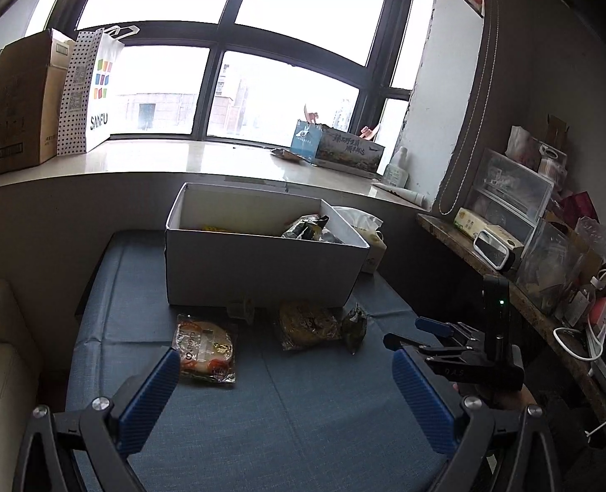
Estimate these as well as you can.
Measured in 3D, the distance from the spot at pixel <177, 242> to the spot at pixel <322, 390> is 10.0 inches.
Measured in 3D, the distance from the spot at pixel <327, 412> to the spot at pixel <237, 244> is 9.1 inches.
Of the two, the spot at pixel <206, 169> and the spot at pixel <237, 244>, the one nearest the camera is the spot at pixel <237, 244>.
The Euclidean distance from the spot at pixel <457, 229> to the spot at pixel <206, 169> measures 32.2 inches.
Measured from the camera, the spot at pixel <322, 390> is 10.9 inches away.
